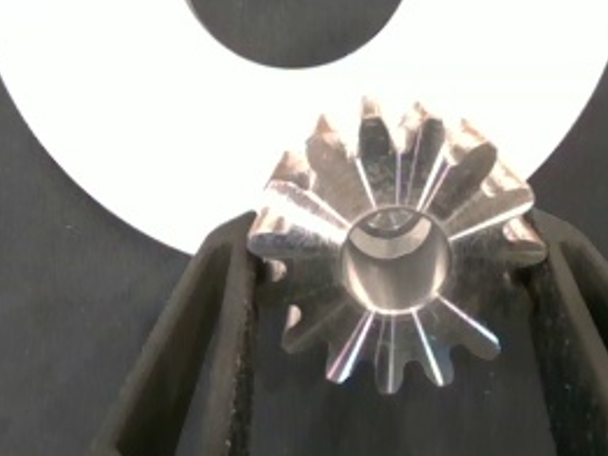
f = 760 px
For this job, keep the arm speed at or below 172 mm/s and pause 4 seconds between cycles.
I need to know if the disc located at 78,61 is closer than 0.4 m to the camera. (Y/N)
Y
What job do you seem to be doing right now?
Gripping or moving a metal gear
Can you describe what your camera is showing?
A shiny metal bevel gear sits between two black gripper fingers, with a white ring on a dark surface behind it.
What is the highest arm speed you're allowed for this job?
172 mm/s
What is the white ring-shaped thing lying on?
A dark surface
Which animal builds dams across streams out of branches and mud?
Beavers build dams out of branches and mud.
